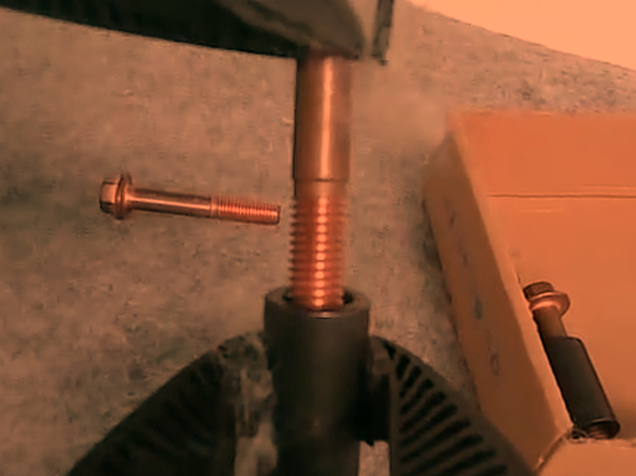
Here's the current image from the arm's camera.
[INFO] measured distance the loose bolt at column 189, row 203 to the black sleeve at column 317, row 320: 19.1 cm
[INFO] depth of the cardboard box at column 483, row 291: 23.0 cm
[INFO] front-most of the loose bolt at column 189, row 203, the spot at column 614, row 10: The loose bolt at column 189, row 203
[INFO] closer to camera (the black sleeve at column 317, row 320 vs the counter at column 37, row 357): The black sleeve
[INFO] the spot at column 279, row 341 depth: 11.1 cm
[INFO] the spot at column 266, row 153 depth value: 33.1 cm
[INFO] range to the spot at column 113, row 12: 10.7 cm
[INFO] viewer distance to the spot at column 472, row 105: 38.2 cm
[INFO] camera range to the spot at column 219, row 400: 10.5 cm
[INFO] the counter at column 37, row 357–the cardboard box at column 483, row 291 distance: 15.7 cm
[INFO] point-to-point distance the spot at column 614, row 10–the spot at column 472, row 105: 12.2 cm
